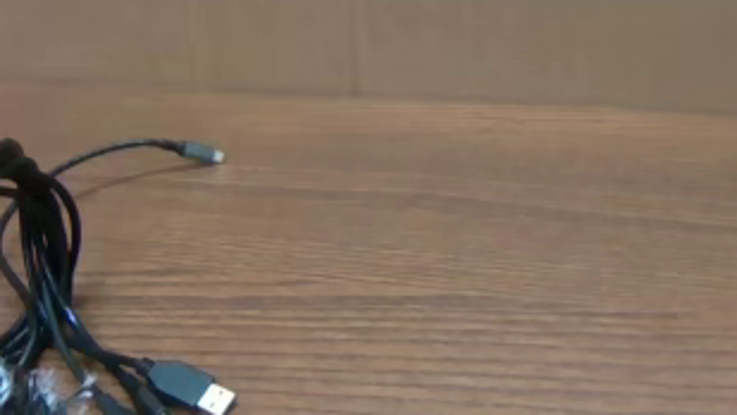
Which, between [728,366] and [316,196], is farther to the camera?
[316,196]

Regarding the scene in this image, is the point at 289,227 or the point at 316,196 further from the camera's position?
the point at 316,196

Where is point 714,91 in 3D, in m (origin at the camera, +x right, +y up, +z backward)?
(0.268, 0.089, -0.571)

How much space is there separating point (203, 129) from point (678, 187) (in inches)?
13.80

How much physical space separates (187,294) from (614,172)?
0.923 feet

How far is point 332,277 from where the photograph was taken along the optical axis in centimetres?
43.2

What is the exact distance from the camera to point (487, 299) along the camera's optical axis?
1.338ft

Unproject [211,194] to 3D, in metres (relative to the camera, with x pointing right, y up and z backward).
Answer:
(-0.101, 0.010, -0.517)

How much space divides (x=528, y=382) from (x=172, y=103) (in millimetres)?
412

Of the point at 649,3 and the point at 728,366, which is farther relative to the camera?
the point at 649,3

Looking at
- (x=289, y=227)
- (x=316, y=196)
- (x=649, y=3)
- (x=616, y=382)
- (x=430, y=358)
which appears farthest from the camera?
(x=649, y=3)

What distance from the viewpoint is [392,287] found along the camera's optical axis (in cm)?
42.2

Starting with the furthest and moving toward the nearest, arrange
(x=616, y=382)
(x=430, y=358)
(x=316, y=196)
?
(x=316, y=196) > (x=430, y=358) > (x=616, y=382)

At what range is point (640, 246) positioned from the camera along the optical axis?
0.435m

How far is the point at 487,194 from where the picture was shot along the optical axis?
0.495 metres

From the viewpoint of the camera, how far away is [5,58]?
721 millimetres

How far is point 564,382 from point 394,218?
0.537ft

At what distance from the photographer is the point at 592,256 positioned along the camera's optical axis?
1.416 feet

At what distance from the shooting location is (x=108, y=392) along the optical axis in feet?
1.213

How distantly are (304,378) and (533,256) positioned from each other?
14.8 cm

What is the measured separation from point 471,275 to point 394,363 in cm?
7.7

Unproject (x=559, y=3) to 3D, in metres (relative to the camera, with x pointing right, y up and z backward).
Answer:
(0.146, 0.155, -0.567)

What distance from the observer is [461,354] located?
374mm
